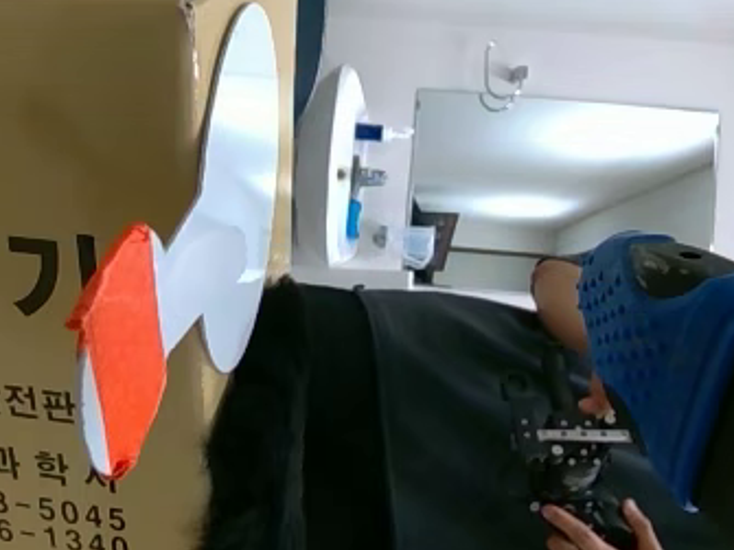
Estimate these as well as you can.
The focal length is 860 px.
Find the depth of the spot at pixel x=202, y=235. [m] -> 0.14 meters
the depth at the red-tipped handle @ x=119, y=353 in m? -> 0.10 meters
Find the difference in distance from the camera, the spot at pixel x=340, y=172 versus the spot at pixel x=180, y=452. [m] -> 2.22 meters
